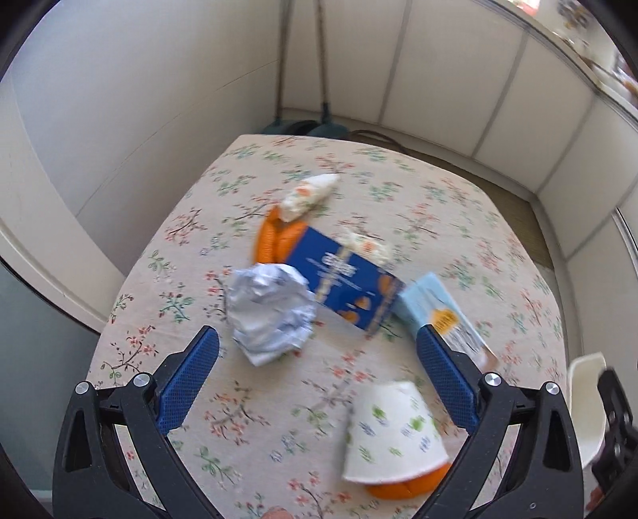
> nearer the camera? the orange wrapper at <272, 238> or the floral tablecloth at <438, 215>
The closer one is the orange wrapper.
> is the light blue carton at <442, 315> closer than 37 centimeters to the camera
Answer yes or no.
Yes
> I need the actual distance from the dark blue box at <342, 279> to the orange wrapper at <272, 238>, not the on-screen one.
My estimate is 8.3 centimeters.
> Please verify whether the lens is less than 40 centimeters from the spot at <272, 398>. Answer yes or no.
Yes
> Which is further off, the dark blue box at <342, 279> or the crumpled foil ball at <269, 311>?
The dark blue box lies farther out.
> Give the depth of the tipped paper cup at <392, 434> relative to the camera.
Depth: 14.0 centimeters.
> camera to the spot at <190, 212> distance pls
Maybe 27.4 centimeters.
